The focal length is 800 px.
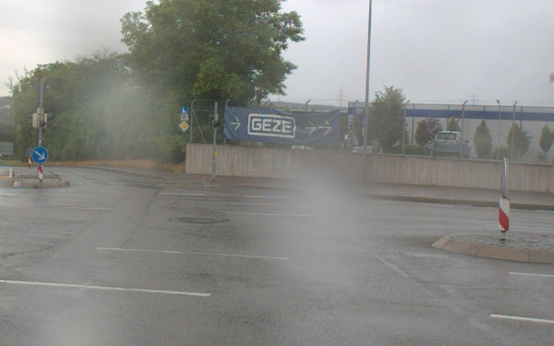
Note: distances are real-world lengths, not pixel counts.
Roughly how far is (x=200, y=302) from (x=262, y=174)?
2866 centimetres

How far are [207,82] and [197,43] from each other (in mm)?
5649

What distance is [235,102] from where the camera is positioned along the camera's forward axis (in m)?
42.7

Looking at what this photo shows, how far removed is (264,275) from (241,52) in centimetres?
3169

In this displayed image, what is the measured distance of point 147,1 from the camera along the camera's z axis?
50.2 m

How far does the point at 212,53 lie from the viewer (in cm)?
4139

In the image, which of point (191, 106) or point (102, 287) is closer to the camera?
point (102, 287)

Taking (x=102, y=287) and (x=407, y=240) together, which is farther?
(x=407, y=240)

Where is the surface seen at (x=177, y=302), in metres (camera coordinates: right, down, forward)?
(-0.98, 1.22, 7.87)

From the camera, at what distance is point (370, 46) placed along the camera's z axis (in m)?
32.2

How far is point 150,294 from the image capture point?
8.24m

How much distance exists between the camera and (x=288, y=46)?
44802 millimetres

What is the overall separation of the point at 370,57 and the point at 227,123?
8.85 metres

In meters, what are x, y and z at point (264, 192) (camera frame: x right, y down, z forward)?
(-0.44, 0.63, 26.70)

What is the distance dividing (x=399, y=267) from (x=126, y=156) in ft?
177

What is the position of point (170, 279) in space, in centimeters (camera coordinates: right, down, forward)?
(-122, 116, 919)

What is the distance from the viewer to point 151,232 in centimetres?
1425

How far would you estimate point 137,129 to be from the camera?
193ft

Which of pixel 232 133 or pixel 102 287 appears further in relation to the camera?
pixel 232 133

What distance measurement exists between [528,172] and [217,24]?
62.8 ft

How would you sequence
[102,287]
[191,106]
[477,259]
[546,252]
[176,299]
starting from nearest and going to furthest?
[176,299] → [102,287] → [546,252] → [477,259] → [191,106]

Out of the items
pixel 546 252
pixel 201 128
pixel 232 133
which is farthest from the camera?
pixel 201 128

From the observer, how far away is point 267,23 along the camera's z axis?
43.4 m
